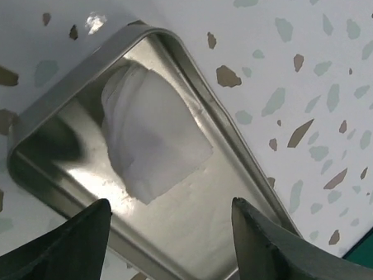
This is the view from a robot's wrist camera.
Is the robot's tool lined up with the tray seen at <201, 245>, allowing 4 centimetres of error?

no

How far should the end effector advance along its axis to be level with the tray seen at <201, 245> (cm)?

2.1

